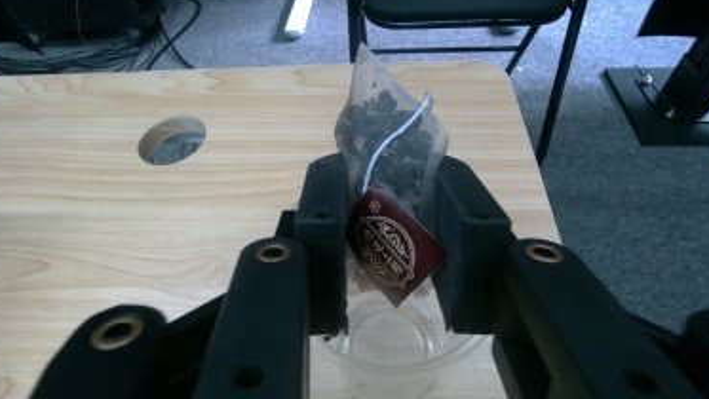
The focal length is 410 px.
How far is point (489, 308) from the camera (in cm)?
7.9
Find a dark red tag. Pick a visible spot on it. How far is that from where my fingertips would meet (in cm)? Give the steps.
Where the fingertips would meet: at (376, 194), depth ≈ 11.2 cm
Dark red tag: at (398, 251), depth ≈ 8.8 cm
Forward = object depth - fingertip depth = 8.8 - 11.2 = -2.4 cm
Right of the fingertips ≈ 0.3 cm
Down from the fingertips ≈ 1.1 cm
Total distance = √(forward² + right² + down²) = √((-2.4)² + 0.3² + 1.1²) = 2.7 cm
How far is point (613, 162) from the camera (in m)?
1.001
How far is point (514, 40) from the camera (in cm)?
134.2
